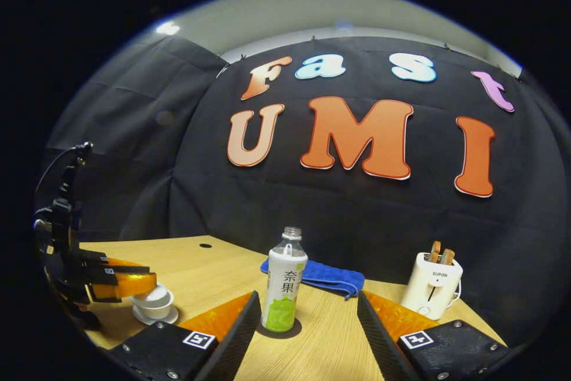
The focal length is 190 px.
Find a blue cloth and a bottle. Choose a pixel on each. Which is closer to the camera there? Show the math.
Blue cloth: at (322, 277), depth: about 48.0 cm
Bottle: at (286, 262), depth: about 23.7 cm
Compare the depths: 23.7 < 48.0
Closer: bottle
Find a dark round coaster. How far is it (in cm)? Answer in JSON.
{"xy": [284, 335], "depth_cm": 25.3}
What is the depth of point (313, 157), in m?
0.56
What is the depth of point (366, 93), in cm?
48.8
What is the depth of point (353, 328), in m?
0.30
